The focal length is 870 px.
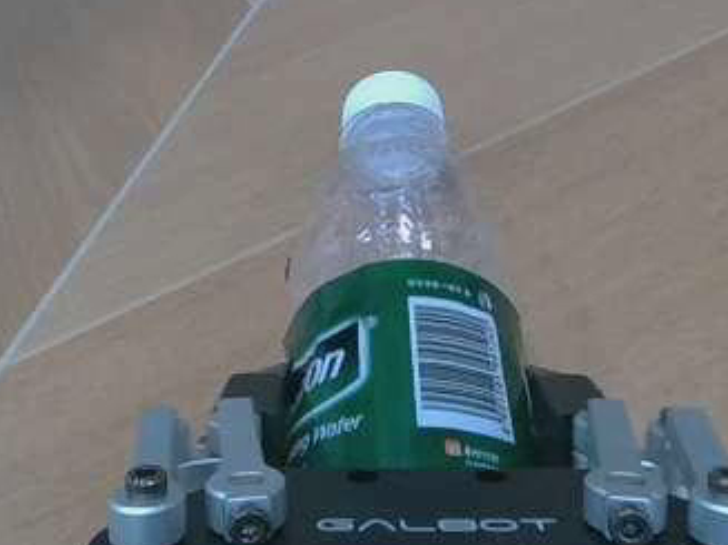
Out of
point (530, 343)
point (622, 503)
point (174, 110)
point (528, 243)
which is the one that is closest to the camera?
point (622, 503)

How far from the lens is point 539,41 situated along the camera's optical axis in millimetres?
333

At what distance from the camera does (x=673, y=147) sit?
286mm

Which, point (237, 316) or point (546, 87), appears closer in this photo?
point (237, 316)

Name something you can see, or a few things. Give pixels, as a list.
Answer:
- green bottle (404, 321)

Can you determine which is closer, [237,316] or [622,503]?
[622,503]

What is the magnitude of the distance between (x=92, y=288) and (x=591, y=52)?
0.200m

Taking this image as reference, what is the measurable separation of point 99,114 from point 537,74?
175 millimetres

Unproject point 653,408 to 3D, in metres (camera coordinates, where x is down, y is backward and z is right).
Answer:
(0.035, -0.231, 0.075)

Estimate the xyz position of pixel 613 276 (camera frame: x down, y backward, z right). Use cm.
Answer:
(0.1, -25.7, 7.3)

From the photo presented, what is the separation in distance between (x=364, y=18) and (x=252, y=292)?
0.479 feet

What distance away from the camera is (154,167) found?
32.2cm

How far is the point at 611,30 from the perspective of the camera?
33.0cm

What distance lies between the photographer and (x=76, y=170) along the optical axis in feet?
1.078

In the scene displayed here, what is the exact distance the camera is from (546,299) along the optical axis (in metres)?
0.257

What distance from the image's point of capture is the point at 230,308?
274 mm

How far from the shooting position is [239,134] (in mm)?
327

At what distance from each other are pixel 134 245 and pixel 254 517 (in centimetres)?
18.4
